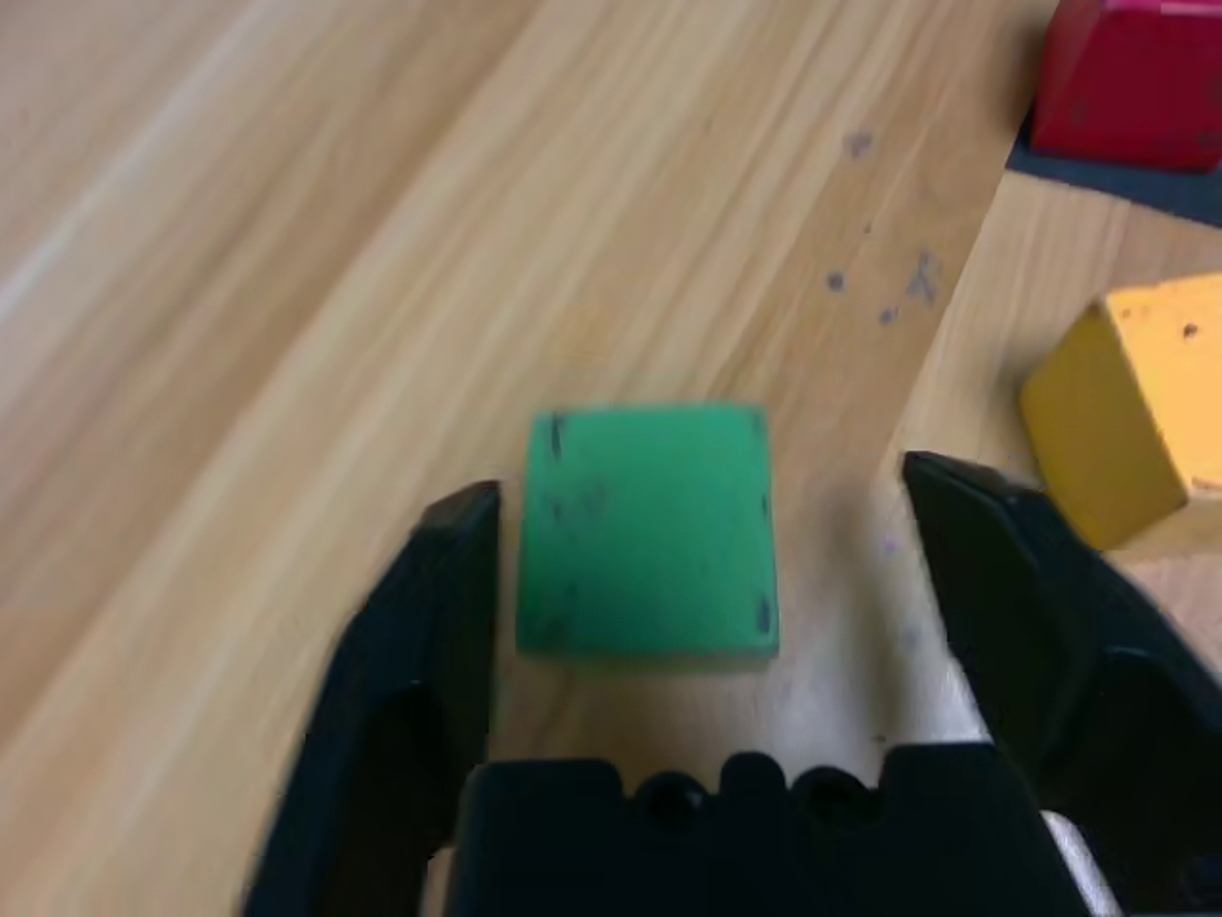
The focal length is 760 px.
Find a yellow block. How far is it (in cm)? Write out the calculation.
Pixel: (1121, 409)
Endpoints: (1121, 291), (1121, 547)
Size in the image = 547 - 291 = 256 px
True size: about 4.4 cm
Depth = focal length * true size / size in the image = 760 * 4.4 / 256 = 13.1 cm
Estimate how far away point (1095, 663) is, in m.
0.073
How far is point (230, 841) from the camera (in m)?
0.139
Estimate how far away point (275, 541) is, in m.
0.161
